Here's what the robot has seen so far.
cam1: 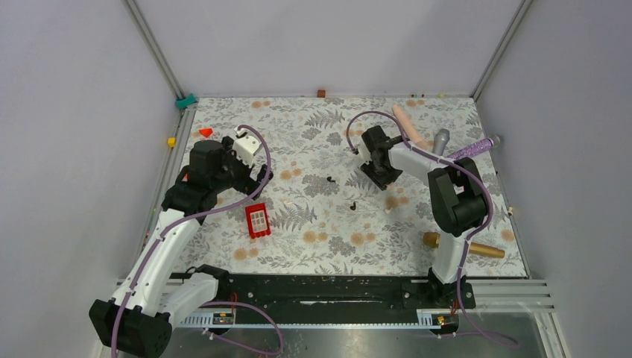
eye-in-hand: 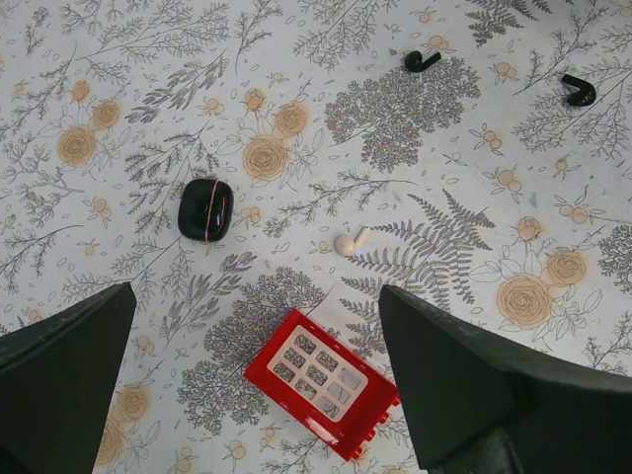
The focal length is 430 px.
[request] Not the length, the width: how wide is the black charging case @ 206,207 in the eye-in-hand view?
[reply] 44 mm
